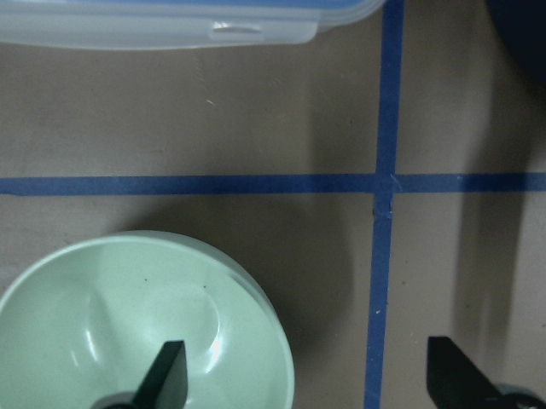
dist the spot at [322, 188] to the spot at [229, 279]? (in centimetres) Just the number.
6.9

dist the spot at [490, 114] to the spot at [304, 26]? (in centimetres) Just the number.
12.3

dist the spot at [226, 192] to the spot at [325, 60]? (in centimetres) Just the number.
8.4

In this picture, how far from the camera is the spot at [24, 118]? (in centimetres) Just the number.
20.1

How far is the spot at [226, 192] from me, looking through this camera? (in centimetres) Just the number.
20.9

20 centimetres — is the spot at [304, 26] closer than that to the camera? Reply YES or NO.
YES

